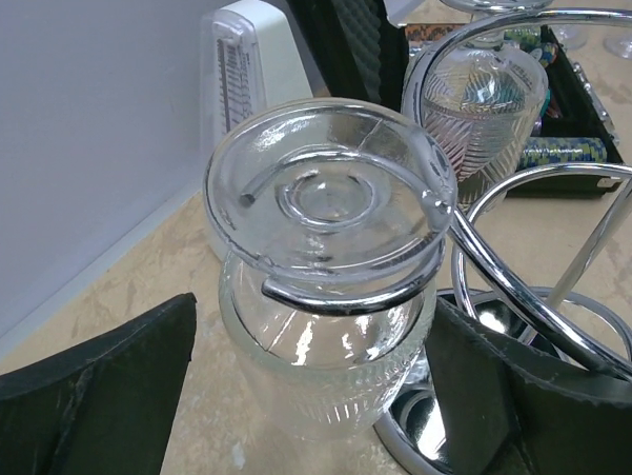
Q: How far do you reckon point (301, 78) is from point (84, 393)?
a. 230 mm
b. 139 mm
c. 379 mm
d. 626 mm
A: a.
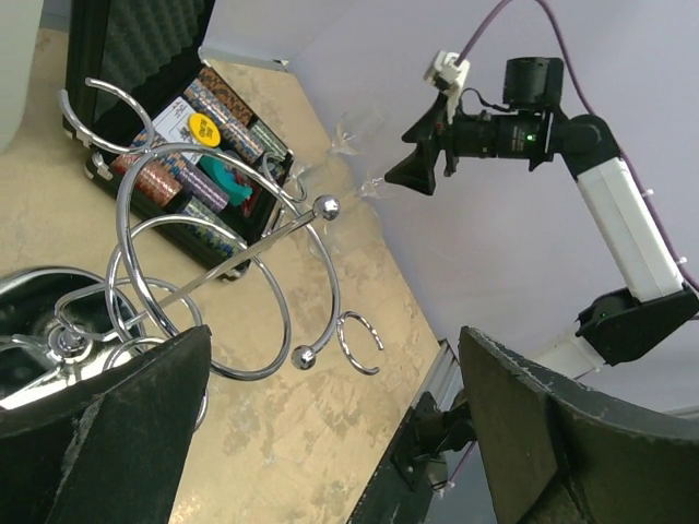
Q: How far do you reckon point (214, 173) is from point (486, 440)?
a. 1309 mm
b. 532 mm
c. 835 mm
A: b.
